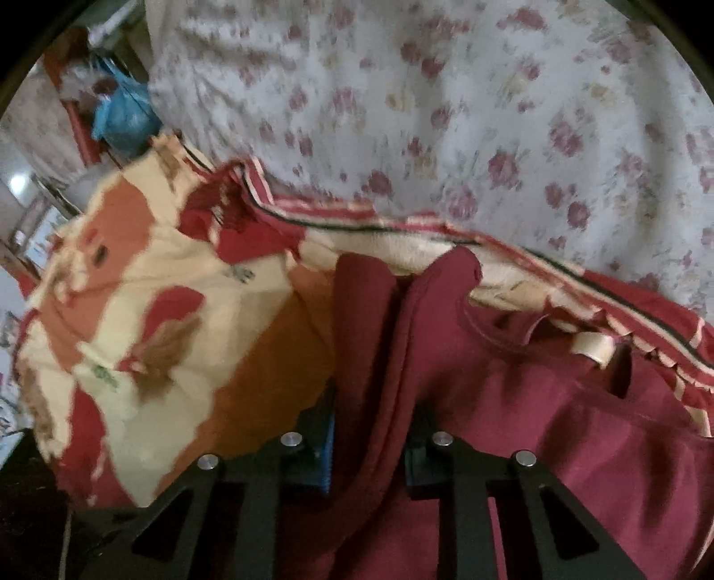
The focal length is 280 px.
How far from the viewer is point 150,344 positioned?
0.235m

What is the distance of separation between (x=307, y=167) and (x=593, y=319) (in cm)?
29.6

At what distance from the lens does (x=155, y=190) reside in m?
0.294

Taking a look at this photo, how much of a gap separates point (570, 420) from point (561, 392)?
0.018 metres

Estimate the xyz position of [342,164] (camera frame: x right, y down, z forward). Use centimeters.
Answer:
(-1.6, -14.5, 23.6)

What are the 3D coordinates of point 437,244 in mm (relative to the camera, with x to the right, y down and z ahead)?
(62, -57, 206)

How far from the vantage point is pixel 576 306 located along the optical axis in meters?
0.154

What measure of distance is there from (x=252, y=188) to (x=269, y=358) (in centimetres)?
19.8

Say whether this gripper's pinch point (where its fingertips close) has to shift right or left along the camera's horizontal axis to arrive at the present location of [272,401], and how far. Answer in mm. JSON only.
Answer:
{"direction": "left", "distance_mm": 61}

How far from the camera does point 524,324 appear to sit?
0.157 meters

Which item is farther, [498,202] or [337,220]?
[337,220]

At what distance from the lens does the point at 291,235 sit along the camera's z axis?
0.892 ft

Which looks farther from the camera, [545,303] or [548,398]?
[545,303]

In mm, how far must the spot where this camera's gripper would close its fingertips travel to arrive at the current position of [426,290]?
59

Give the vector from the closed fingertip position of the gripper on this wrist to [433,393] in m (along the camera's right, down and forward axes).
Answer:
(0.037, 0.003, 0.002)

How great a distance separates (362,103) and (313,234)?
0.139 meters

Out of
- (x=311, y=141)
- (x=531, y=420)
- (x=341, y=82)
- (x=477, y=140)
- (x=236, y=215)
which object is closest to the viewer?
(x=531, y=420)

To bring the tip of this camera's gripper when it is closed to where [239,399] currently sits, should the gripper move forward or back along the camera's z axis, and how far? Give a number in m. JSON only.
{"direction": "forward", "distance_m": 0.052}

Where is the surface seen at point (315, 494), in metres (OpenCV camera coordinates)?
(-0.012, 0.050, 0.065)

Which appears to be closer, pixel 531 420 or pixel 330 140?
pixel 531 420

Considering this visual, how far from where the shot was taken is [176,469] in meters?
0.156

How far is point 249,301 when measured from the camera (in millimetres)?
236

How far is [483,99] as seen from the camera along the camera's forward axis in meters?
0.142

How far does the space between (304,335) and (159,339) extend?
6.98 inches

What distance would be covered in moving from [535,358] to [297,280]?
0.646 feet

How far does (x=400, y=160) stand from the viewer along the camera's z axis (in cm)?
20.6

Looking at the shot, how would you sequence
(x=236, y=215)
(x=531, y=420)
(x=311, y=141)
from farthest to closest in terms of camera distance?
(x=236, y=215) → (x=311, y=141) → (x=531, y=420)
